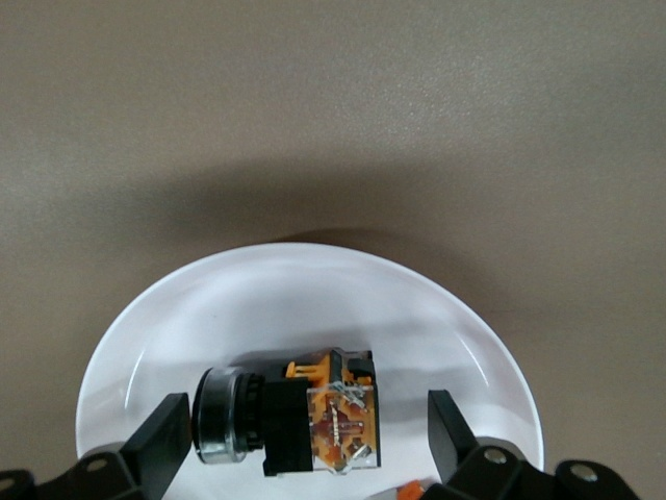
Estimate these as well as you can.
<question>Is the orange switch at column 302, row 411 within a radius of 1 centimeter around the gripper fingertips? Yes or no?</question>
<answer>no</answer>
